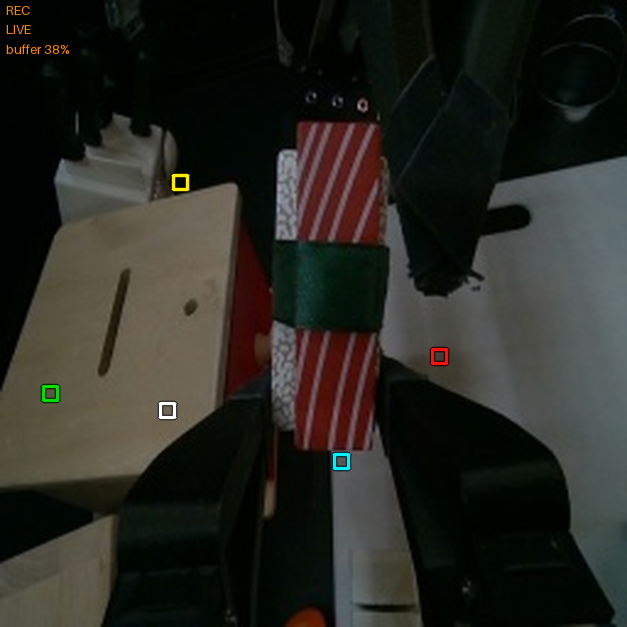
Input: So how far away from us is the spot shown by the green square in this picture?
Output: 222 millimeters or so.
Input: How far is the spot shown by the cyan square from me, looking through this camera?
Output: I'd estimate 280 millimeters.
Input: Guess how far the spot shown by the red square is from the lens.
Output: The depth is 297 millimeters.
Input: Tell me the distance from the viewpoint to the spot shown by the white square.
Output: Somewhere near 202 millimeters.
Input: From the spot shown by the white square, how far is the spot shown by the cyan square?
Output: Roughly 132 millimeters.
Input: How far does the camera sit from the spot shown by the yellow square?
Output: It's 440 millimeters away.
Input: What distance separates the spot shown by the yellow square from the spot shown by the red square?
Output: Just about 321 millimeters.
